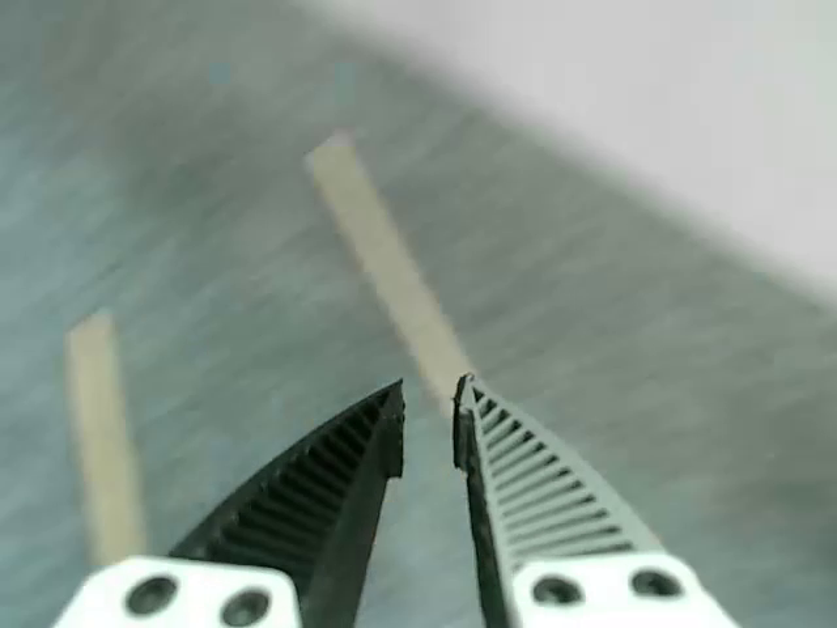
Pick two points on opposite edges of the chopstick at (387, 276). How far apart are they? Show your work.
Physical size ≈ 1.9 cm
Edge pixels: (372, 285), (415, 262)
Apparent size = √((415 - 372)² + (285 - 262)²) = 49 px
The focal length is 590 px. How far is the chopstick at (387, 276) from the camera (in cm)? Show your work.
Depth = focal length × physical size / apparent size = 590 × 1.9 / 49 = 22.9 cm
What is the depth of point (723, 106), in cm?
20.8
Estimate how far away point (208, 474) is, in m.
0.17
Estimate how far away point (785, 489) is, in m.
0.19
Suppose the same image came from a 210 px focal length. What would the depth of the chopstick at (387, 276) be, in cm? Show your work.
Depth = focal length × physical size / apparent size = 210 × 1.9 / 49 = 8.1 cm
